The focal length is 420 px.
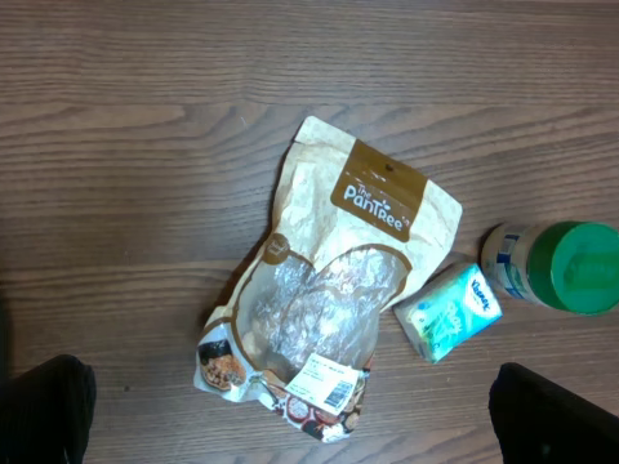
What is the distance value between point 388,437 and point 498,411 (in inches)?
11.80

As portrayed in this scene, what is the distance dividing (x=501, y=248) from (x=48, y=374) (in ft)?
1.107

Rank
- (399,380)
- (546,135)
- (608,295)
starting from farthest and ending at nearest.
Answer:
(546,135)
(399,380)
(608,295)

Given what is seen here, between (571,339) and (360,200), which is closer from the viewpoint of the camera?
(360,200)

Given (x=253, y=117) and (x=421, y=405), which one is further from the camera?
(x=421, y=405)

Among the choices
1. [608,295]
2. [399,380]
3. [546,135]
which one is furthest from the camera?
[546,135]

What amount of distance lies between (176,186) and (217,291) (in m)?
0.089

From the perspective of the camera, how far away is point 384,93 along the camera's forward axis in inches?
13.94

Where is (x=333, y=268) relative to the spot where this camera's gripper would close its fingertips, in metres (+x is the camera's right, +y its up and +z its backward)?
(0.023, 0.007, -0.213)

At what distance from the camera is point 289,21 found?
13.26 inches

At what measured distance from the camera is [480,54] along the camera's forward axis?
371 millimetres

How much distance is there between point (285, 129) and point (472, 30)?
18.8cm

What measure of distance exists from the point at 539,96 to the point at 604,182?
0.102 m

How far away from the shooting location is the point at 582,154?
15.48 inches

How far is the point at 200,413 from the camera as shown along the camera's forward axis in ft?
1.079

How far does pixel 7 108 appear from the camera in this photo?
29.6 cm

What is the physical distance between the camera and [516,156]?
0.380 m

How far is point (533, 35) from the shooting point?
0.381 m

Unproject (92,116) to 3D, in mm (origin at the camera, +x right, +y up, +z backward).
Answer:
(-165, 87, -308)

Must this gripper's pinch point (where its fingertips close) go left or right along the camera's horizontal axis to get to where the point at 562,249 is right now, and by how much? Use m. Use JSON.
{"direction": "right", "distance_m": 0.180}

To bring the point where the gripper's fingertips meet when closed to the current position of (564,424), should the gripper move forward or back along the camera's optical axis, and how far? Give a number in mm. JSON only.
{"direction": "back", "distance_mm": 21}

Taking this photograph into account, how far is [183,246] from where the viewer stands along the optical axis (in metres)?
0.324

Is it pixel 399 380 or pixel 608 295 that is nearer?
pixel 608 295

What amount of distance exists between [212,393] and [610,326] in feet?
1.214

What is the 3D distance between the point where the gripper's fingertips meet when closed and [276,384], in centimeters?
22.5

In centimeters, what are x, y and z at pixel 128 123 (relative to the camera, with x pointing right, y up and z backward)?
(-13.9, 8.3, -31.3)

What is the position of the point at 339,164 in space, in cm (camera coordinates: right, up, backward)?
(2.3, 5.2, -32.5)
